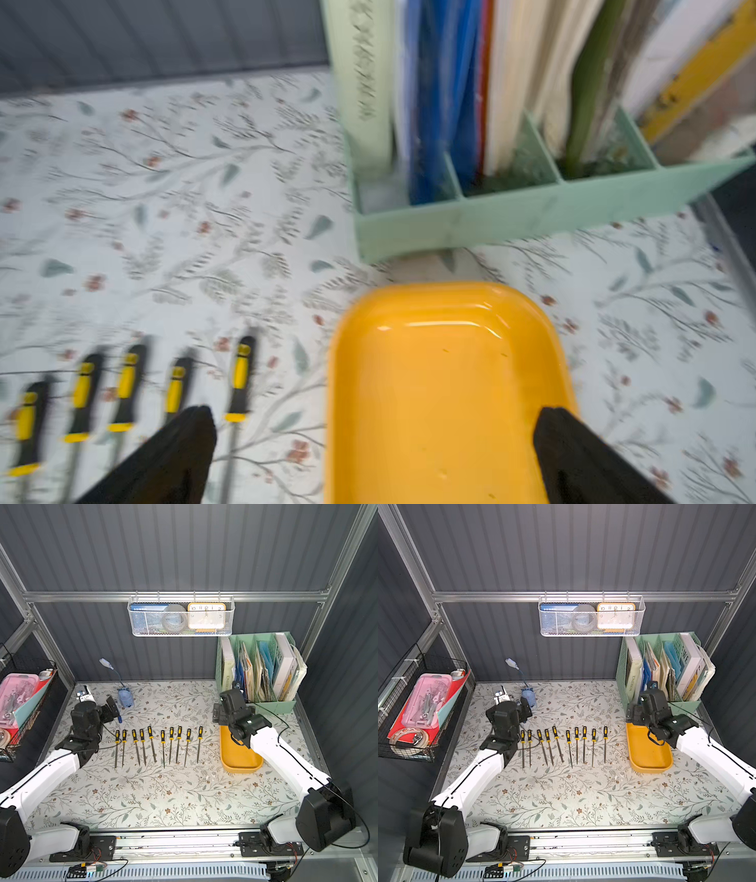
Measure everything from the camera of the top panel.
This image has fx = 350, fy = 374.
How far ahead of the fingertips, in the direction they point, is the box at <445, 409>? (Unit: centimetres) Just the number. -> 13.0
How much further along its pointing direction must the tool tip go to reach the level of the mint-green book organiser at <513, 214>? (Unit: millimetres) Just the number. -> 210
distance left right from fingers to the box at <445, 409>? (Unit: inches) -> 2.1 to the right
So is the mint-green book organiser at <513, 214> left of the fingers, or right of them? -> right
